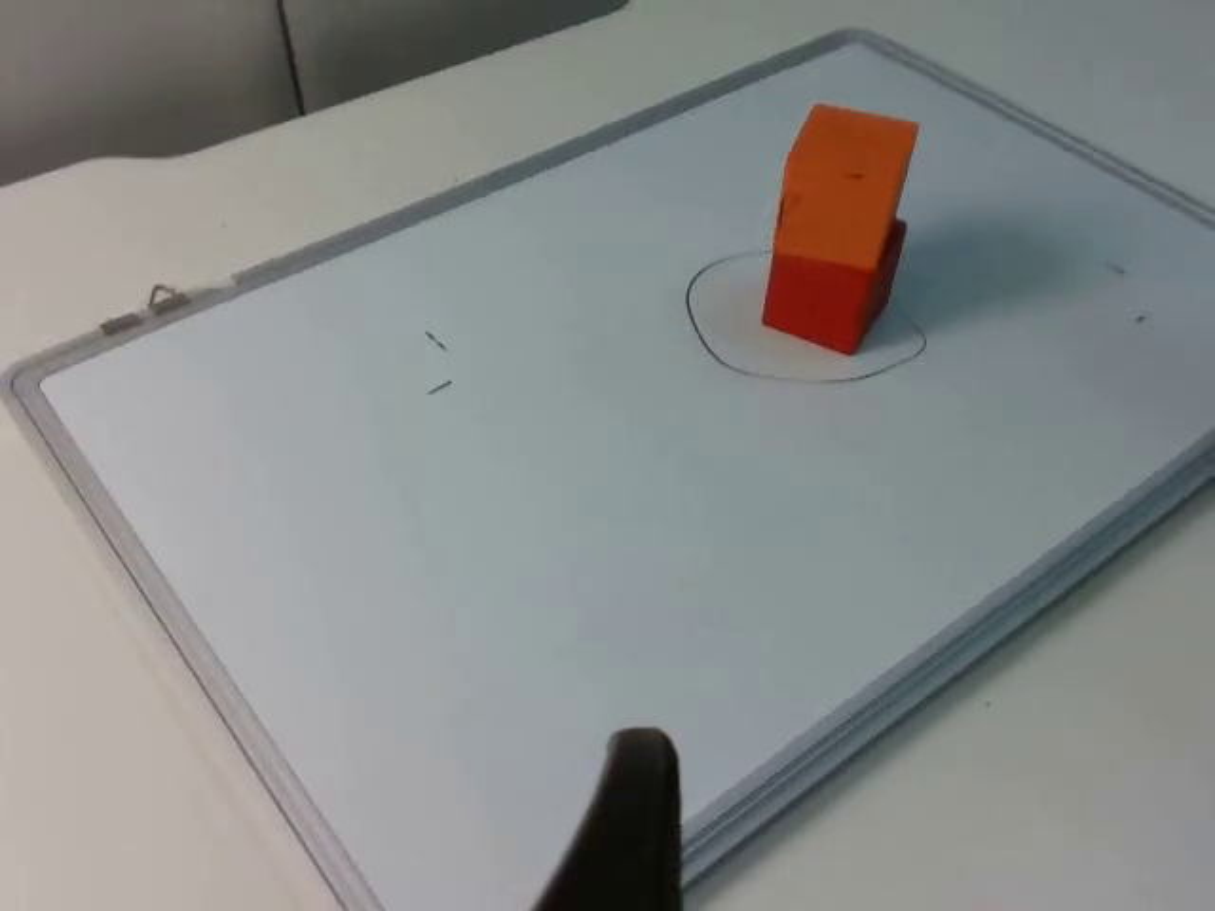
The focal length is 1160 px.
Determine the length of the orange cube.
Best guess, 11.2 cm.
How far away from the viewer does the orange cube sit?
51.4 cm.
